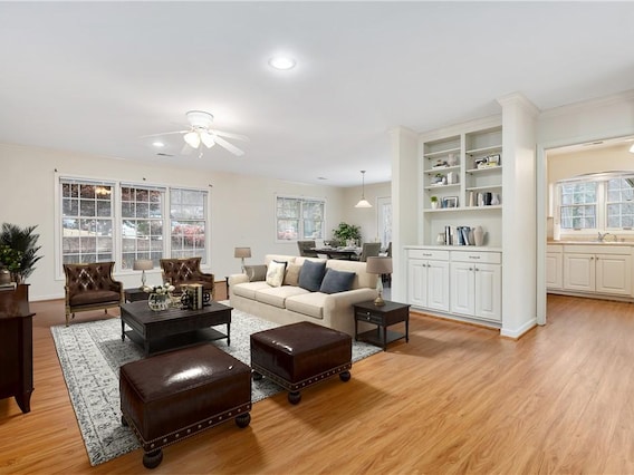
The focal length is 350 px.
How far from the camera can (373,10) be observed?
7.39ft

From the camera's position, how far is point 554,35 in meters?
2.54

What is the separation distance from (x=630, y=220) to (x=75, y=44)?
818 cm

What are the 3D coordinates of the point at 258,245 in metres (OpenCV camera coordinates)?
(-1.47, 0.21, 8.81)

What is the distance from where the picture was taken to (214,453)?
6.24ft

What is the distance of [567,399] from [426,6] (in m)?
2.86

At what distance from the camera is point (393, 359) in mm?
3247

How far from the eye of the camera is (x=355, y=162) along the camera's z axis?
7123mm

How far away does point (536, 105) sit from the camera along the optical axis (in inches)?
158

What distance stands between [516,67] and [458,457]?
313 cm

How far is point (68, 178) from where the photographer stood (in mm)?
6206

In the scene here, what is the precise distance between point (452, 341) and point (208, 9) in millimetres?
3709

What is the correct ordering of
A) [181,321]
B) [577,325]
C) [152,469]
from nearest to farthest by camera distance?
[152,469]
[181,321]
[577,325]

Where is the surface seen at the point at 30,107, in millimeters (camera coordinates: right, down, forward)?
(-3248, -1476, 4002)

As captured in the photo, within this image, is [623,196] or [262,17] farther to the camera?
[623,196]

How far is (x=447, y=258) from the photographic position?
456 cm

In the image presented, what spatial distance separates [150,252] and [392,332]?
214 inches

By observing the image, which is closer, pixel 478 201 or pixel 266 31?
pixel 266 31

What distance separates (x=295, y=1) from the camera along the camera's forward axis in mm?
2162

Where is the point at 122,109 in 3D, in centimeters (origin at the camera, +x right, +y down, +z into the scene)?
(-224, -147, 405)

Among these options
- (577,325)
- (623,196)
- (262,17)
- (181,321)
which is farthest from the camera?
(623,196)

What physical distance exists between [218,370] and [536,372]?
261cm

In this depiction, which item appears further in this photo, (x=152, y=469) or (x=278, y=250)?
(x=278, y=250)
